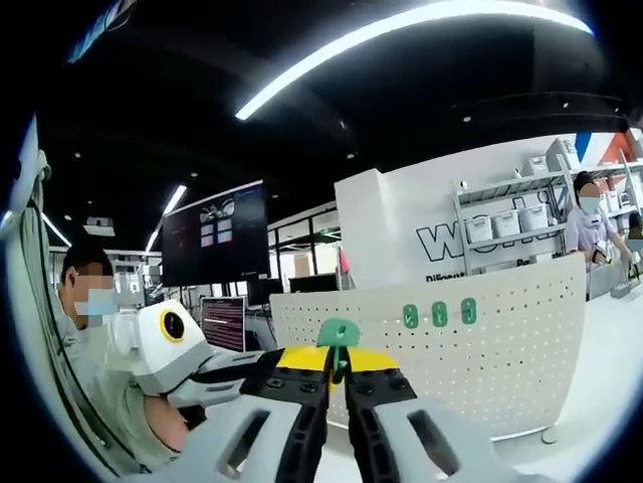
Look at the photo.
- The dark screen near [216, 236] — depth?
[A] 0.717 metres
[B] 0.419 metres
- [A] 0.717 metres
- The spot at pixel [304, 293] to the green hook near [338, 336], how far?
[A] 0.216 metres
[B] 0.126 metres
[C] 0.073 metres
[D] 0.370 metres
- [D] 0.370 metres
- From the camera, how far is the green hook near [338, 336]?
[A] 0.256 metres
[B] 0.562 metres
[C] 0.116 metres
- [C] 0.116 metres
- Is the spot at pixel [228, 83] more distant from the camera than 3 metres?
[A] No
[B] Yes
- [A] No
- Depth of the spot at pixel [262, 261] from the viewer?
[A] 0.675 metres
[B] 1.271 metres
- [A] 0.675 metres
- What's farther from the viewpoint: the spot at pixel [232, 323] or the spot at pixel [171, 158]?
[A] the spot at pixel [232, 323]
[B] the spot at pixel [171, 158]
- [B] the spot at pixel [171, 158]
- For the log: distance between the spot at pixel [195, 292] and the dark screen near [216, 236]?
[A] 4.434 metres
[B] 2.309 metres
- [A] 4.434 metres
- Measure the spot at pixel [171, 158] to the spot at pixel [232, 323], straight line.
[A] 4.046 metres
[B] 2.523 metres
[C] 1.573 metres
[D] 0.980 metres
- [B] 2.523 metres
